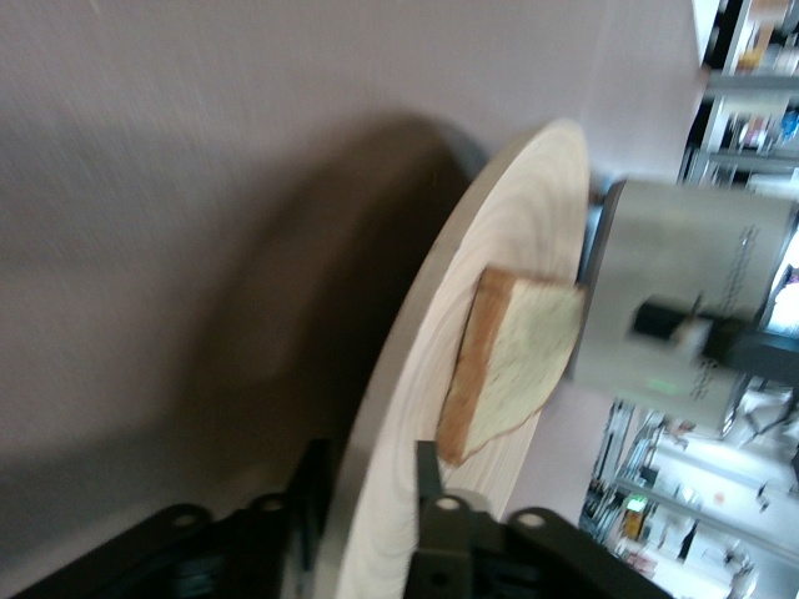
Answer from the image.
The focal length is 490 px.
For the fingertips to be even with the bread, the arm must advance 3.9in.
To bring the tool in line with the bread, nudge it right.
On the wrist cam picture, the bread is away from where the fingers aim, vertically, by 0.9in up.
